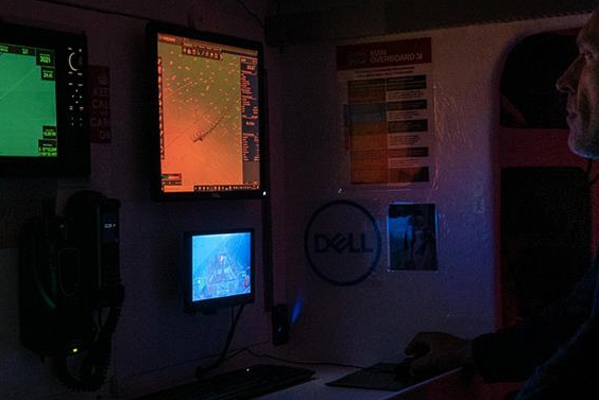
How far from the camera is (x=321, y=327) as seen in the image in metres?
3.17

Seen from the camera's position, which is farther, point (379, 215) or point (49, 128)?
point (379, 215)

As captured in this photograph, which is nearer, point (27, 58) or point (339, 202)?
point (27, 58)

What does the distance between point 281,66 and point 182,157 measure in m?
0.67

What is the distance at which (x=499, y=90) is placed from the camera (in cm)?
291

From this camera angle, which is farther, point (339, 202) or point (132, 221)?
point (339, 202)

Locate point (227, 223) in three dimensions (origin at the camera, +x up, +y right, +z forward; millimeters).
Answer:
(-72, -222, 2963)

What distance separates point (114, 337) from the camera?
2539mm

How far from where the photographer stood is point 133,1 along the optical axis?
8.59ft

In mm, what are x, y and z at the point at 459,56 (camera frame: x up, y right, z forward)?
(436, 486, 2904)

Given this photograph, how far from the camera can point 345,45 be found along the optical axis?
3.09 meters

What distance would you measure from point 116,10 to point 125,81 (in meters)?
0.19

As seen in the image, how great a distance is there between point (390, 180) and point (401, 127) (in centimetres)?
17

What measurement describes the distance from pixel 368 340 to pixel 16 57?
1451mm

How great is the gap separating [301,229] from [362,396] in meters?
0.83

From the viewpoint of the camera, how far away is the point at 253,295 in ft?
9.63

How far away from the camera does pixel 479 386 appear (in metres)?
2.73

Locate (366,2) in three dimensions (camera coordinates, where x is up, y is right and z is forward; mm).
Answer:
(623, 213, 3029)

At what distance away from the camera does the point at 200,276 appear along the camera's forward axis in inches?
108

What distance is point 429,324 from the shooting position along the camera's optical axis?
2.99 m

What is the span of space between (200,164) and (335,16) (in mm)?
707
